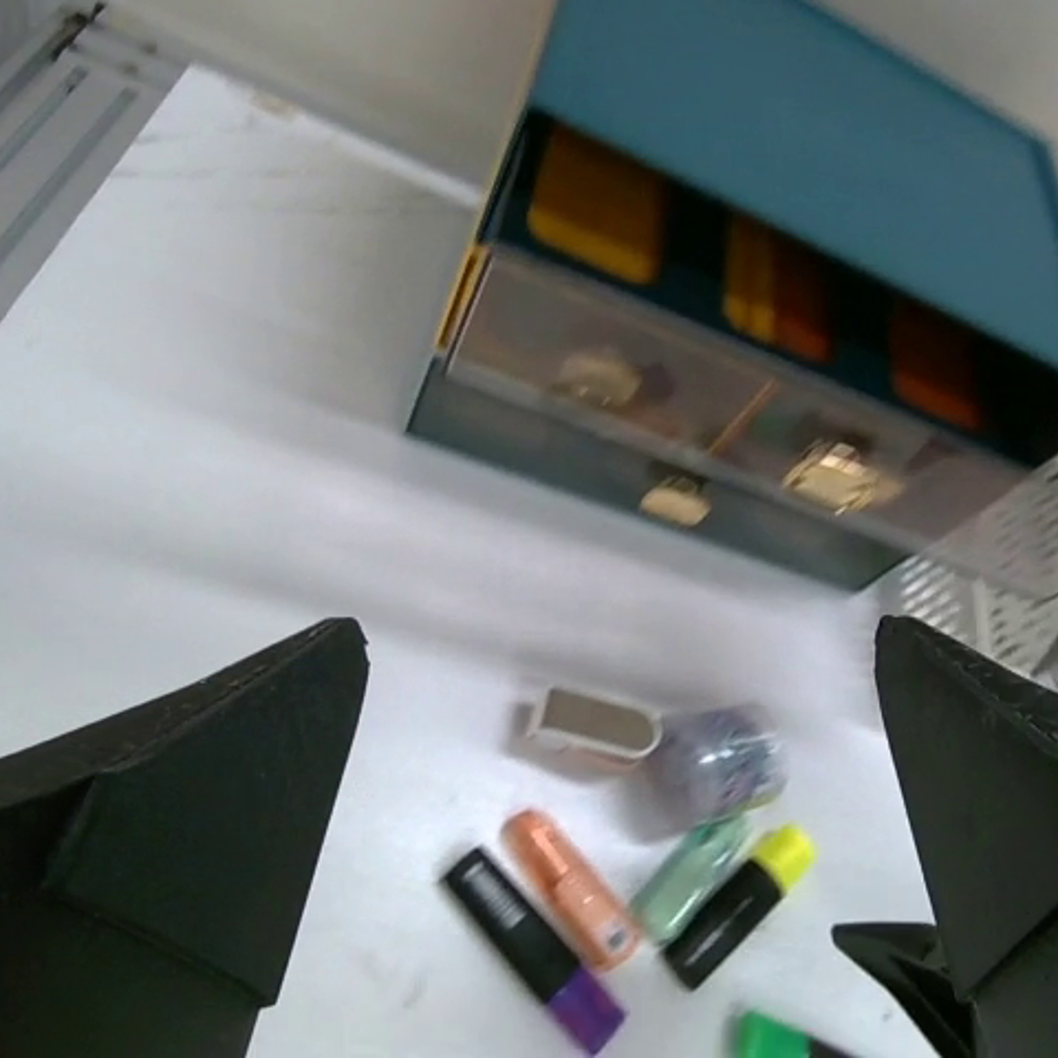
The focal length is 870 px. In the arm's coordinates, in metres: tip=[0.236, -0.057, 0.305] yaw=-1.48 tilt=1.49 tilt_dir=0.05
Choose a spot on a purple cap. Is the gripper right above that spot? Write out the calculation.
Purple cap: pixel (589, 1015)
Where the gripper would land: (342, 924)
Error right in the image ≈ 0.113 m
Error up in the image ≈ -0.032 m
Image right, in the arm's axes = (cos(yaw), sin(yaw)) = (cos(-1.48), sin(-1.48)) = (0.091, -0.996)
Image up, in the arm's axes = (-sin(yaw), cos(yaw)) = (0.996, 0.091)
Move = error right · image right + error up · image up = 0.113 · (0.091, -0.996) + (-0.032) · (0.996, 0.091) = (-0.022, -0.115) m
Goal = tip + move = (0.236, -0.057) + (-0.022, -0.115) = (0.214, -0.172) m
Distance to move = √((-0.022)² + (-0.115)²) = 0.117 m
Lined up (within 0.02 m)? 0.117 ≥ 0.02, so no
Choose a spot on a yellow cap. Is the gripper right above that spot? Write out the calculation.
Yellow cap: pixel (785, 849)
Where the gripper would land: (342, 924)
Error right in the image ≈ 0.224 m
Error up in the image ≈ 0.051 m
Image right, in the arm's axes = (cos(yaw), sin(yaw)) = (cos(-1.48), sin(-1.48)) = (0.091, -0.996)
Image up, in the arm's axes = (-sin(yaw), cos(yaw)) = (0.996, 0.091)
Move = error right · image right + error up · image up = 0.224 · (0.091, -0.996) + 0.051 · (0.996, 0.091) = (0.071, -0.218) m
Goal = tip + move = (0.236, -0.057) + (0.071, -0.218) = (0.307, -0.275) m
Distance to move = √(0.071² + (-0.218)²) = 0.229 m
Lined up (within 0.02 m)? 0.229 ≥ 0.02, so no
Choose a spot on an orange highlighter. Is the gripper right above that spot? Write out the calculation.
Orange highlighter: pixel (594, 920)
Where the gripper would land: (342, 924)
Error right in the image ≈ 0.113 m
Error up in the image ≈ 0.008 m
Image right, in the arm's axes = (cos(yaw), sin(yaw)) = (cos(-1.48), sin(-1.48)) = (0.091, -0.996)
Image up, in the arm's axes = (-sin(yaw), cos(yaw)) = (0.996, 0.091)
Move = error right · image right + error up · image up = 0.113 · (0.091, -0.996) + 0.008 · (0.996, 0.091) = (0.018, -0.112) m
Goal = tip + move = (0.236, -0.057) + (0.018, -0.112) = (0.254, -0.169) m
Distance to move = √(0.018² + (-0.112)²) = 0.113 m
Lined up (within 0.02 m)? 0.113 ≥ 0.02, so no
